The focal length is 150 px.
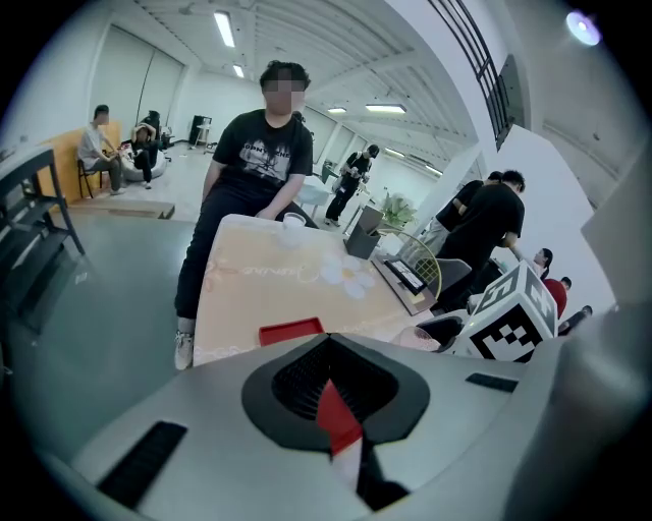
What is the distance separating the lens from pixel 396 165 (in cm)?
475.6

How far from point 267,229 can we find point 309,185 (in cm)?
157.9

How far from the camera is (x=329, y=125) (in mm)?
4666

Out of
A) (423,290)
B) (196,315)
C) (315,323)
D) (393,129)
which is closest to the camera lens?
(315,323)

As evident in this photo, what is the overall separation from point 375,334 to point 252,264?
30.3cm

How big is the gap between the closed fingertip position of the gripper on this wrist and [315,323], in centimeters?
16.3

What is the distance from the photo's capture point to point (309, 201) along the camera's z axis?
1.95 m

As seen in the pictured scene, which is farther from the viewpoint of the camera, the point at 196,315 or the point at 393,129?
the point at 393,129

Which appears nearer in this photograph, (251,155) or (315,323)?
(315,323)

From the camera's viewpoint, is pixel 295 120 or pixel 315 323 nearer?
pixel 315 323

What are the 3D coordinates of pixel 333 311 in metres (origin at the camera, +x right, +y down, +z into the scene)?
(0.012, 0.108, 0.308)

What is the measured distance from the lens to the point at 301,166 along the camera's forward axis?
29.32 inches

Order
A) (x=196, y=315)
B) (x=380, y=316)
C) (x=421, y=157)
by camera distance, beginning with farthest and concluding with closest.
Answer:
1. (x=421, y=157)
2. (x=196, y=315)
3. (x=380, y=316)

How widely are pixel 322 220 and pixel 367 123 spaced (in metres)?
4.17

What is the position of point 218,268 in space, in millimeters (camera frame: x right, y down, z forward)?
(-207, 16, 257)

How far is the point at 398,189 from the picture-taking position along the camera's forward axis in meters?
4.79

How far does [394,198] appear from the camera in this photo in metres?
0.51

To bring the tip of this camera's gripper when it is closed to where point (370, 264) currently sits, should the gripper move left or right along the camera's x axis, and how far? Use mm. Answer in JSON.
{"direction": "right", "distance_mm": 141}

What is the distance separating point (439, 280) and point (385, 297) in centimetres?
52.6

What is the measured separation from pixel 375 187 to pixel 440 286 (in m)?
5.69

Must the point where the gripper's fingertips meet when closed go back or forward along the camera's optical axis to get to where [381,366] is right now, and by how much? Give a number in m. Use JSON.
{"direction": "back", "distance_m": 0.049}

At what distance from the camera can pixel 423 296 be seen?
452 millimetres

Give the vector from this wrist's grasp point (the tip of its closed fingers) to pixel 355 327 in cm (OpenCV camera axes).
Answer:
(4.8, 8.7, 19.0)

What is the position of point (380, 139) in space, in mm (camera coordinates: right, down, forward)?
(1914, -4359, 4594)

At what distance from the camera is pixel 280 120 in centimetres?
58.2

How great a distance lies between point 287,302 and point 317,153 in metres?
6.48

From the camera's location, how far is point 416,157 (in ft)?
13.82
